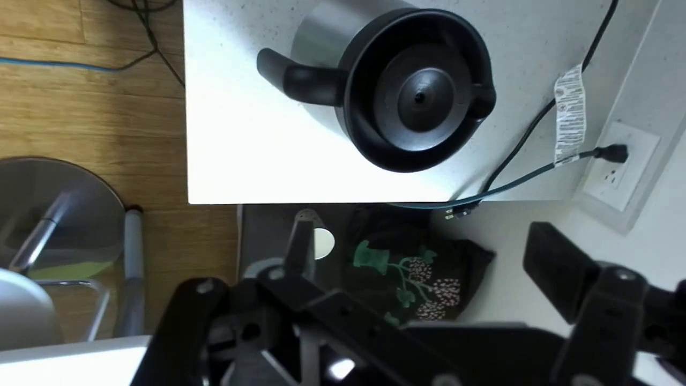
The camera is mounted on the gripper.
> Actual length of the white tag located at (x=570, y=93), please. Measure in cm. Round it. Number only.
12
> depth of the white tag located at (x=570, y=93)
Measure in cm. Round it. Number only.
54
> Straight-line distance, the dark handle located at (x=313, y=84) to the wall outlet located at (x=613, y=178), in cm? Round it. Number only.
53
> Find the distance between the dark handle located at (x=313, y=84) and the camera. Measure in cm. Round it. Number only.
30
> So how far away from us is the wall outlet located at (x=613, y=178) in this picture, in cm? Round it. Number only.
60
